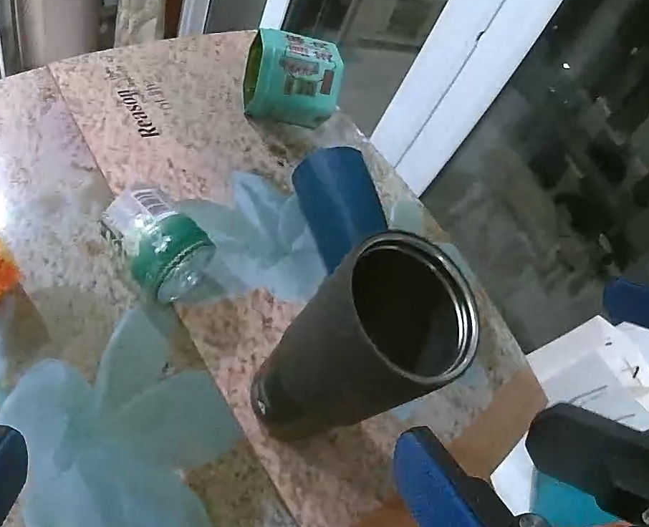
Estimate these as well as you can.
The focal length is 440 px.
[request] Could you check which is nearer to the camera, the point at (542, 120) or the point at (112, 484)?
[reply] point at (112, 484)
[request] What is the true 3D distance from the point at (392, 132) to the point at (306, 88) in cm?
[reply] 53.2
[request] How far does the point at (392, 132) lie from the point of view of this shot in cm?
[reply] 95.0
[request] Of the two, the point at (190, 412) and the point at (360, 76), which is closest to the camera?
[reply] point at (190, 412)
